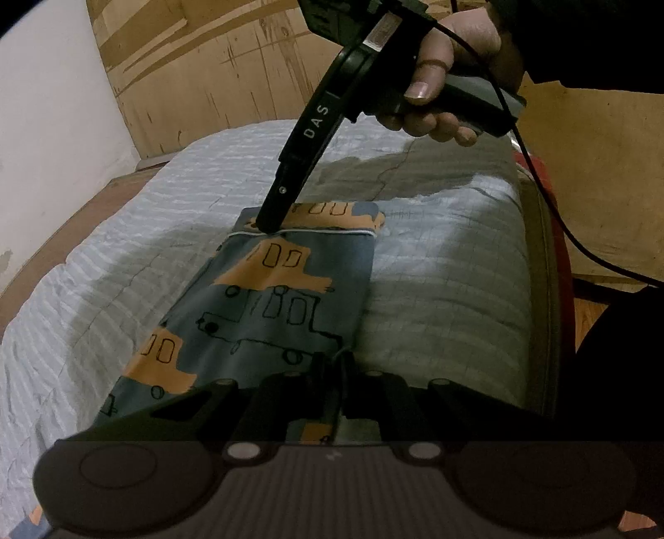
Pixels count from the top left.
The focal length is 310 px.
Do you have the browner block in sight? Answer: no
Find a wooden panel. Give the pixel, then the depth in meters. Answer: [207, 62], 0.655 meters
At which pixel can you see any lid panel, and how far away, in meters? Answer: no lid panel in this image
